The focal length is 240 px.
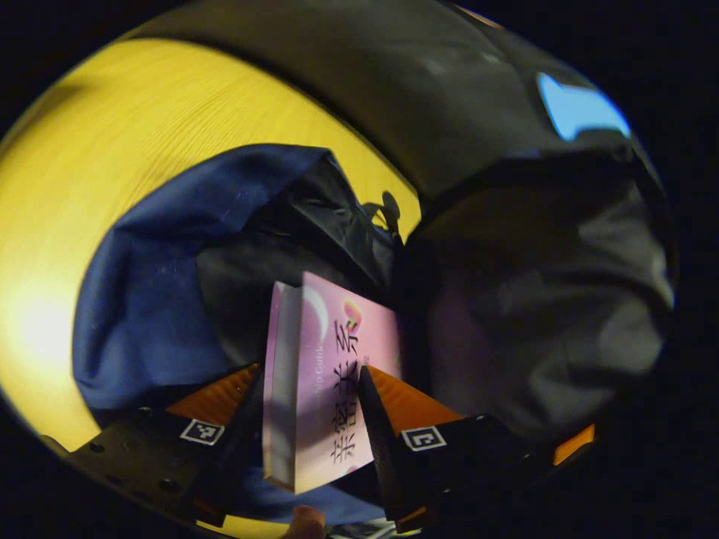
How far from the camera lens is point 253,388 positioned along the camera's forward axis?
9.2cm

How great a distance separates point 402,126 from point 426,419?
395 mm

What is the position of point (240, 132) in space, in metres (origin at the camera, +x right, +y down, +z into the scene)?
(-0.105, -0.150, 0.171)

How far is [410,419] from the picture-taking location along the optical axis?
79 millimetres

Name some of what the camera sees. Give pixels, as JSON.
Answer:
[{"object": "pink book", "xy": [327, 373]}, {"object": "blue schoolbag", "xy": [147, 300]}]

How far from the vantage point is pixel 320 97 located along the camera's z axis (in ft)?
0.880

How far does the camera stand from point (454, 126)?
0.284m

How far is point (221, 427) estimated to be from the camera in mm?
54

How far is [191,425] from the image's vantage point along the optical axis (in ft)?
0.156

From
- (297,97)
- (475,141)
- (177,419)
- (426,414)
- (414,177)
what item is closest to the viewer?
(177,419)

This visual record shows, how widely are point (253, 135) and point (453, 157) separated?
324 mm

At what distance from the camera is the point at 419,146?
0.345 meters

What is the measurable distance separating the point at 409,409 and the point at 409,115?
1.261ft

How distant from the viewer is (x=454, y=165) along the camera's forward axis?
372 mm

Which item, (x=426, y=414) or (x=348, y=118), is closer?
(x=426, y=414)

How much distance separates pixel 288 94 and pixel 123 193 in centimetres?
26.3

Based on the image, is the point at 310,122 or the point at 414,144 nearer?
the point at 310,122

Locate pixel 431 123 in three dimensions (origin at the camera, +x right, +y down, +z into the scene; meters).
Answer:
(0.120, -0.248, 0.290)
